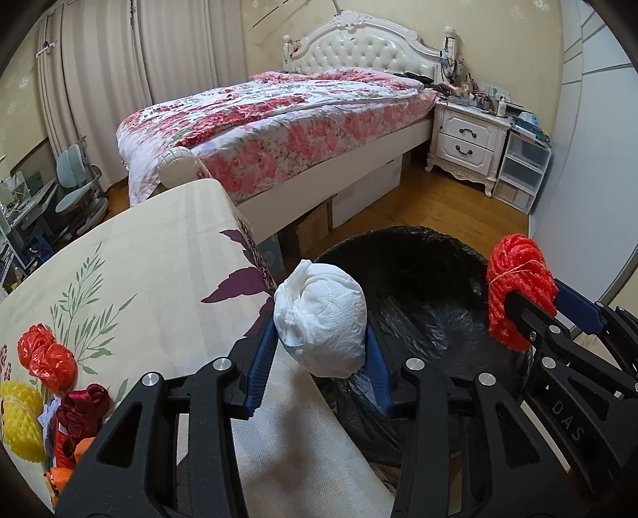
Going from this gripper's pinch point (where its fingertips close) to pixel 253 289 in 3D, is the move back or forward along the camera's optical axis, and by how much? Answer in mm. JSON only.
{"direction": "forward", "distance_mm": 42}

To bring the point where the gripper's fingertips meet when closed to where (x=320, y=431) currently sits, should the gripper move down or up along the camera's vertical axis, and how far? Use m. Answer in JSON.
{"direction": "down", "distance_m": 0.057}

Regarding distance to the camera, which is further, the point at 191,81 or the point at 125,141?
the point at 191,81

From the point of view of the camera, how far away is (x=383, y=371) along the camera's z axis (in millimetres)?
73

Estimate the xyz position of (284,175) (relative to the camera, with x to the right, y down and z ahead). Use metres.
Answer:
(-0.108, -0.253, 0.727)

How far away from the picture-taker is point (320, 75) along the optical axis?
153.3 centimetres

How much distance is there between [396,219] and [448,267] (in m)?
0.998

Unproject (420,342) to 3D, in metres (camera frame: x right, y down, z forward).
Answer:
(0.130, 0.110, 0.288)

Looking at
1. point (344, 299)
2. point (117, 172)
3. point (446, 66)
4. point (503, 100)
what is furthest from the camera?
point (117, 172)

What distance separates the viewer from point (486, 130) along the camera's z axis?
113.9 cm

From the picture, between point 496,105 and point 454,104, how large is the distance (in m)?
0.417

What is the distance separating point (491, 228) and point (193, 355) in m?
1.504

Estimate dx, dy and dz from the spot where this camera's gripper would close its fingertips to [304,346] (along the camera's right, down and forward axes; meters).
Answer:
(-0.006, 0.002, -0.034)

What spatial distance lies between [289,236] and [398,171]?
2.816ft

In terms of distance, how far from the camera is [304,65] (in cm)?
207.2

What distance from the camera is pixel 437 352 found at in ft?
0.889

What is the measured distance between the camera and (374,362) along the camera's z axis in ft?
0.272

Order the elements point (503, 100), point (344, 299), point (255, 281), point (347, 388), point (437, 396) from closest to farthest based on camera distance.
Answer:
point (437, 396) → point (344, 299) → point (255, 281) → point (347, 388) → point (503, 100)

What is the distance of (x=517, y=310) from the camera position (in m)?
0.104

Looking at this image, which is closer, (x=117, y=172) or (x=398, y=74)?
(x=398, y=74)

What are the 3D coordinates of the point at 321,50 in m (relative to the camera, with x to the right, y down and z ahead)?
(0.019, -2.087, 1.826)

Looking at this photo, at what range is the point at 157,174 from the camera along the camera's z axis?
0.451 metres

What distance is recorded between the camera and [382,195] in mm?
1389

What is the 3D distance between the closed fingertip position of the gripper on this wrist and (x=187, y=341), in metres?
0.090

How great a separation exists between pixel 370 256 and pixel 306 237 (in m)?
0.731

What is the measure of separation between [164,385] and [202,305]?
0.345 ft
